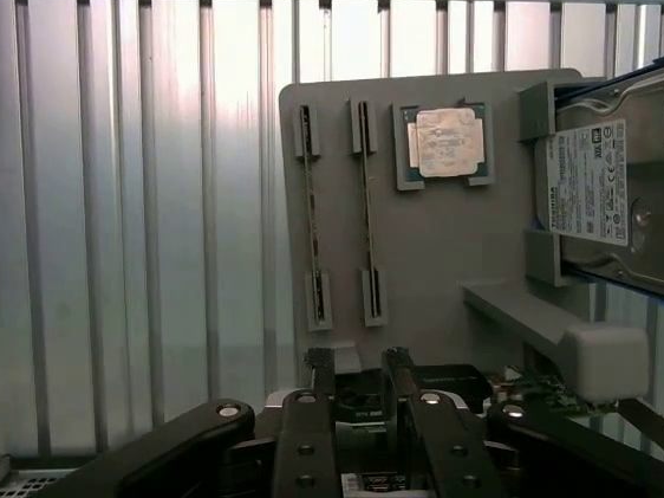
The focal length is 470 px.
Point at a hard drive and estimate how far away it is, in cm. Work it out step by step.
Location: (620, 169)
Endpoints: (622, 81), (622, 283)
Size in pixels = 283 - 81 = 202 px
Physical size ~ 10.0 cm
Distance = focal length * physical size / size in pixels = 470 * 10.0 / 202 = 23.3 cm
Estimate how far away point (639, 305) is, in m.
0.336
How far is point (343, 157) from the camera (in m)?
0.309
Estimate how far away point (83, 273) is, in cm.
31.5
